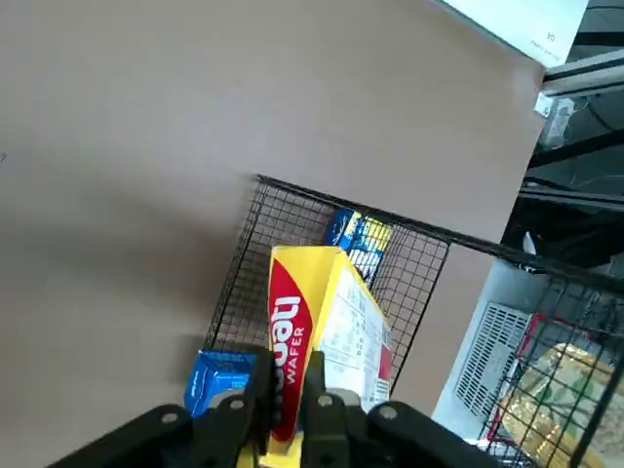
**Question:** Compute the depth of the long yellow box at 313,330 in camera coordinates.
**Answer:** Approx. 0.153 meters

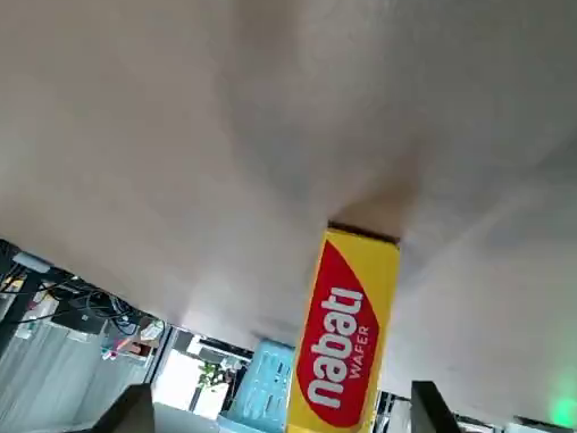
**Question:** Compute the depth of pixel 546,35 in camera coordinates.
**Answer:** Approx. 0.081 meters

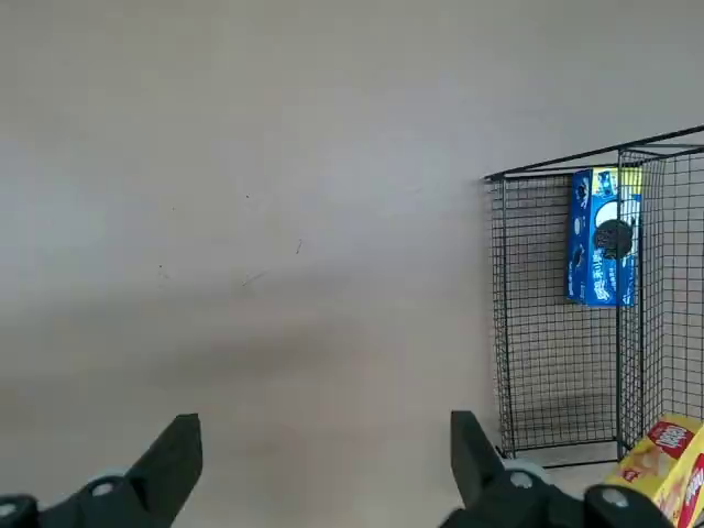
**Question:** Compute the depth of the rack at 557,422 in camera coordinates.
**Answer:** Approx. 0.614 meters

